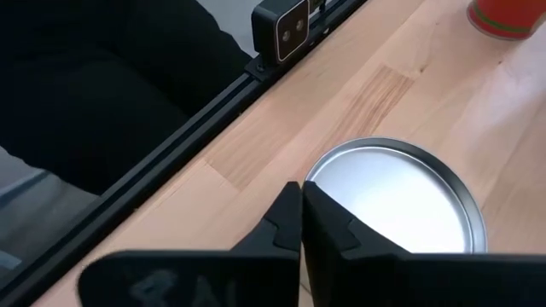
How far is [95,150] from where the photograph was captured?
0.38 meters

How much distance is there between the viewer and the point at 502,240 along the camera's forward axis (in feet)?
0.62

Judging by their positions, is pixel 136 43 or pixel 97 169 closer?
pixel 97 169

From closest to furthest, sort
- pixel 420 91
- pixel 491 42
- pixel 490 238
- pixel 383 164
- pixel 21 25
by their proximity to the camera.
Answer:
1. pixel 383 164
2. pixel 490 238
3. pixel 420 91
4. pixel 491 42
5. pixel 21 25

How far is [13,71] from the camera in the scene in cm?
36.6

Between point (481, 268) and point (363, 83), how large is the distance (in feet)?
0.77

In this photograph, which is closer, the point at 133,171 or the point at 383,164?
the point at 383,164

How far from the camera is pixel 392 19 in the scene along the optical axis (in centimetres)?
28.4

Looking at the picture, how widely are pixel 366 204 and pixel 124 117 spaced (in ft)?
1.22

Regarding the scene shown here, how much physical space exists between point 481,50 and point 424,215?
0.24m

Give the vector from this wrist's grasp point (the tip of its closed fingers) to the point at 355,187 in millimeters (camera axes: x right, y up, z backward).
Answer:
(23, 5, -6)

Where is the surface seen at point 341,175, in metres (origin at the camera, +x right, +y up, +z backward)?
(0.028, -0.009, -0.117)

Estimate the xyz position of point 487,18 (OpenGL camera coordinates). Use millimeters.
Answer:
(208, 132, -268)

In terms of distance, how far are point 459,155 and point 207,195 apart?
0.20m

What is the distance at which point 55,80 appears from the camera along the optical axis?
1.226 feet

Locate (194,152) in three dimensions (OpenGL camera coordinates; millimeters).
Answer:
(-62, 1, -221)

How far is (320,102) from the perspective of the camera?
24.0 cm

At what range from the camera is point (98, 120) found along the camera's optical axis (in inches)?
14.90

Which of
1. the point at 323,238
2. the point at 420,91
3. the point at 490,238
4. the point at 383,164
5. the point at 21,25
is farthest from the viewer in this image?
the point at 21,25

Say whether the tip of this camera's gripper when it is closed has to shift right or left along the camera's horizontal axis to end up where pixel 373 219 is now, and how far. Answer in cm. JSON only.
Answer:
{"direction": "right", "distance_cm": 3.0}

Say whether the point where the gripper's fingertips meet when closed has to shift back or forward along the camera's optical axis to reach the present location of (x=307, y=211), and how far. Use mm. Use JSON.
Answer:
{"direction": "back", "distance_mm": 24}

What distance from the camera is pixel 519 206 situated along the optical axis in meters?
0.20

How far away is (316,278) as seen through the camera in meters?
0.08

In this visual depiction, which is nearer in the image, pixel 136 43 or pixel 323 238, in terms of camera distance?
pixel 323 238

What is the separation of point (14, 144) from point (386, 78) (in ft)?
1.58

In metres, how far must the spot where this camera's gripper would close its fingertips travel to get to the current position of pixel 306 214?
0.02
